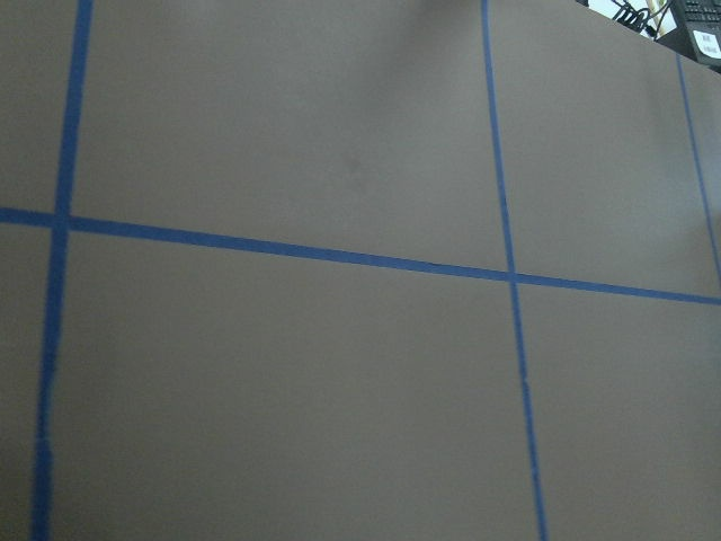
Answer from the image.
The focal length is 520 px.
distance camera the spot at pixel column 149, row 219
about 0.376 meters

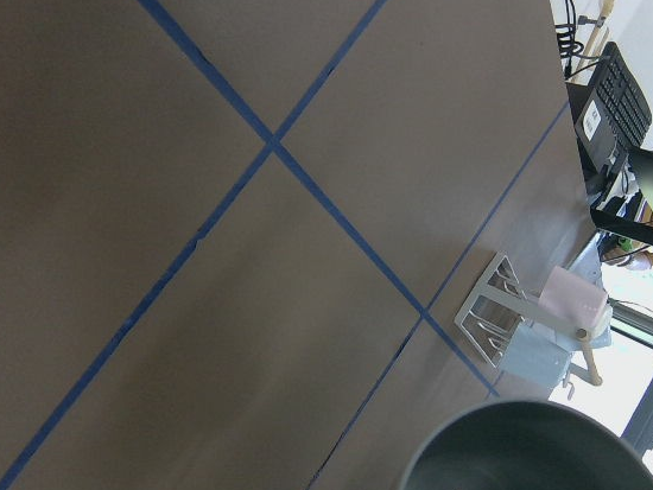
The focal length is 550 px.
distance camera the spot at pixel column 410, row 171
about 0.617 meters

